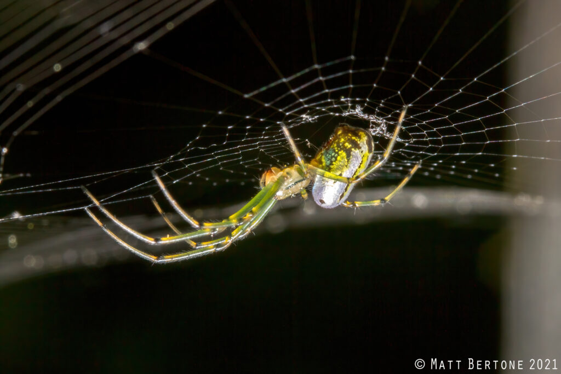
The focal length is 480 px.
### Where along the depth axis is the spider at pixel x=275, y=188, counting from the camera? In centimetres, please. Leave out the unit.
2.6

